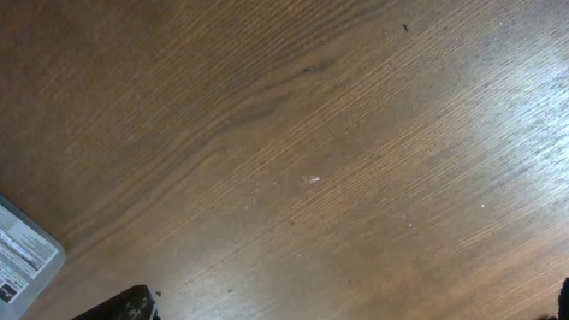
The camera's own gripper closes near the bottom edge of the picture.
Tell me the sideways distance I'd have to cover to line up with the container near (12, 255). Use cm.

22.8cm left.

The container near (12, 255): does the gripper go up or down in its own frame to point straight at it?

Down.

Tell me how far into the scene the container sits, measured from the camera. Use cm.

Roughly 26.6cm.

